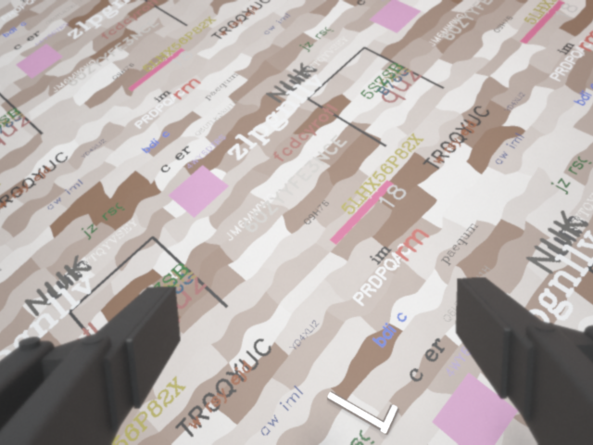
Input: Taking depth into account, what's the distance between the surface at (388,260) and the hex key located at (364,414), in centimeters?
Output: ~11.0 cm
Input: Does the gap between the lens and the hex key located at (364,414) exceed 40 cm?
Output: no
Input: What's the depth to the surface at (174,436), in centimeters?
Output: ~31.4 cm
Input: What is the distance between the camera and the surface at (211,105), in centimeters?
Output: ~45.6 cm
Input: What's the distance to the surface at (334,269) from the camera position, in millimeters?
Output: ~356 mm
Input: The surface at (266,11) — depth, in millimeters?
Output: ~513 mm
